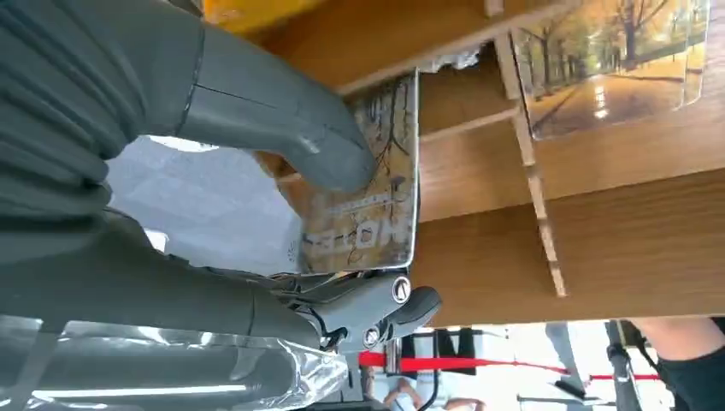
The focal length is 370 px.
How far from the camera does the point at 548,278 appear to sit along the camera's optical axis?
202 millimetres

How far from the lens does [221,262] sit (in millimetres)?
3296

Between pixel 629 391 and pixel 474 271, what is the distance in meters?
1.722

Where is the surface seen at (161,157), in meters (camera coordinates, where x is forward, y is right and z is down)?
(1.722, -0.948, -0.233)

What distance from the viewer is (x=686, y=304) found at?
0.164 metres

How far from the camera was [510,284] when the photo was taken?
0.212 metres

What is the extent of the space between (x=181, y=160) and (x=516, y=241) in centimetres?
180.7

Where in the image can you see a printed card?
(377, 197)

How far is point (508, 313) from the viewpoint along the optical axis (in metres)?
0.207

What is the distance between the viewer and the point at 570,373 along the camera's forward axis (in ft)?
9.372

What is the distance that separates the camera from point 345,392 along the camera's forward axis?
1121 mm

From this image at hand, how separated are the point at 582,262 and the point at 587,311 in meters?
0.025

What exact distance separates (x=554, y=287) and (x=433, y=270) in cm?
7.3

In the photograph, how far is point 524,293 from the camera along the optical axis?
0.677ft

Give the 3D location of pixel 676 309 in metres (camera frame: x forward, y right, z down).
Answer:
(0.165, 0.141, 0.046)
